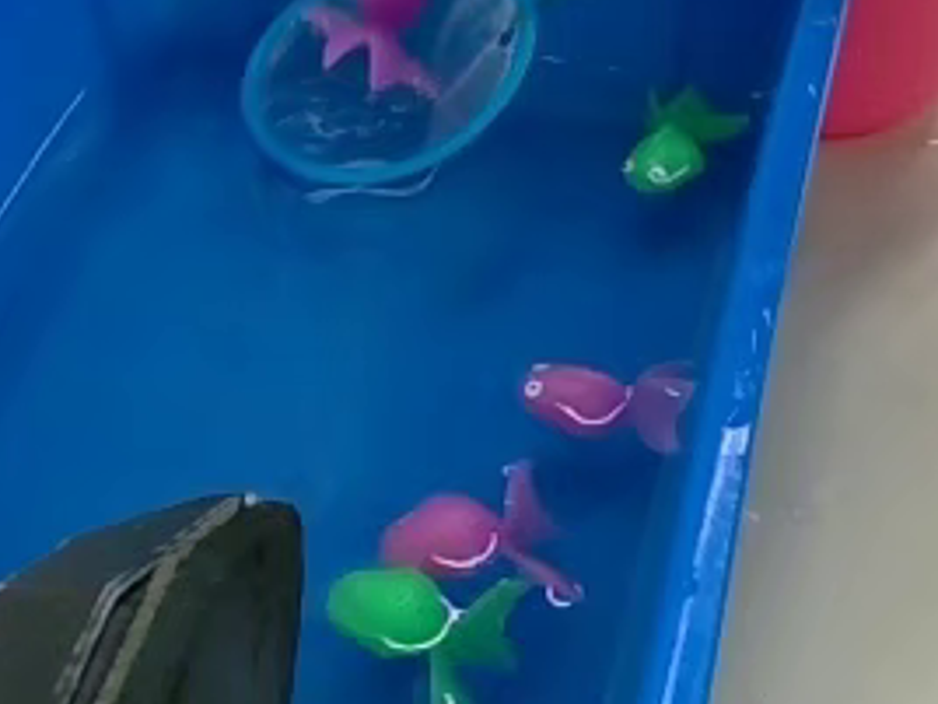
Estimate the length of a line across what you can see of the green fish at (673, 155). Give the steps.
True size ~ 2.7 cm
Edges: (653, 195), (703, 102)
Size in pixels = sqrt((703 - 653)**2 + (195 - 102)**2) = 106 px
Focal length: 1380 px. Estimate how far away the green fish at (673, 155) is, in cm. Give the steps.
Distance from the camera = focal length * true size / size in pixels = 1380 * 2.7 / 106 = 35.2 cm
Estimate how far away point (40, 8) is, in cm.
31.2
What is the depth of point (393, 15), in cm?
34.4
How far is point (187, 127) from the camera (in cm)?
35.6
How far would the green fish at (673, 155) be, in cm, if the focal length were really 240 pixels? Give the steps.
Distance from the camera = focal length * true size / size in pixels = 240 * 2.7 / 106 = 6.1 cm
